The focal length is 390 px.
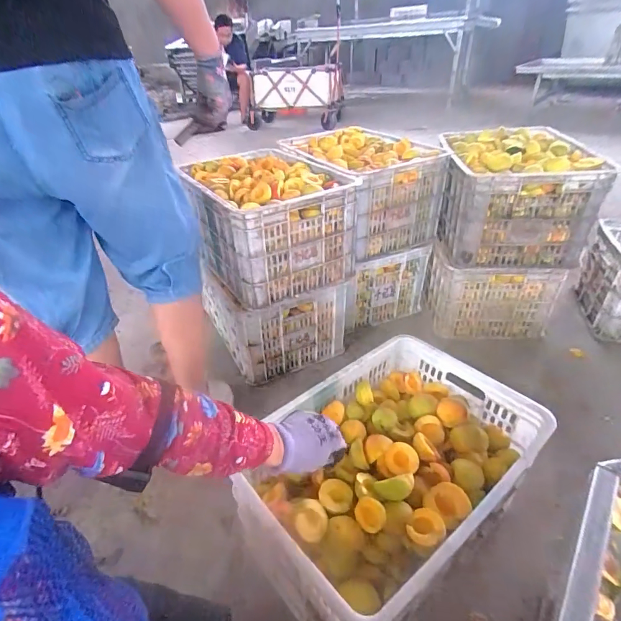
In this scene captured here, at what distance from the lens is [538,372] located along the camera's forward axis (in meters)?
1.302

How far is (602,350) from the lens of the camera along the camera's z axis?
1367mm

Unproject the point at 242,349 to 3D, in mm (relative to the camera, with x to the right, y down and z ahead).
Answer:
(-213, 122, 1209)

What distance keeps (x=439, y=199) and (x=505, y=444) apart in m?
0.742

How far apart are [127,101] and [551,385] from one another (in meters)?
1.386

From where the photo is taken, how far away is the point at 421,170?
1.150 m

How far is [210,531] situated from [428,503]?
463 millimetres

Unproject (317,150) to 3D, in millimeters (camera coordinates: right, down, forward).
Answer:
(21, -563, 1400)

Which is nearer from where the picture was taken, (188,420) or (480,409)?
(188,420)

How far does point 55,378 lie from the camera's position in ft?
0.752

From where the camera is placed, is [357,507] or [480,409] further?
[480,409]

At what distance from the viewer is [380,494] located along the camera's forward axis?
0.664 m

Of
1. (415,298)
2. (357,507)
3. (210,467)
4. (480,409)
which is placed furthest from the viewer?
(415,298)

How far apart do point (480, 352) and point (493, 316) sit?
128mm

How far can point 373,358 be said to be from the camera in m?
0.869

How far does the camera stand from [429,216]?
1.249m

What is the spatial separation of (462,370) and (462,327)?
505 millimetres

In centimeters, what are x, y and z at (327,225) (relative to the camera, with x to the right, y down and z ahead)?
(4.2, -21.9, 102.3)

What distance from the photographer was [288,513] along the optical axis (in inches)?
24.76

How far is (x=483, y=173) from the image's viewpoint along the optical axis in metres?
1.049

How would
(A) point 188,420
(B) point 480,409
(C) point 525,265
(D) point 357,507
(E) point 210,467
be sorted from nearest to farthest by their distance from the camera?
(A) point 188,420 → (E) point 210,467 → (D) point 357,507 → (B) point 480,409 → (C) point 525,265

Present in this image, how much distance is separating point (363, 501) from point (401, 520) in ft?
0.233

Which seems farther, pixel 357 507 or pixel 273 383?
pixel 273 383
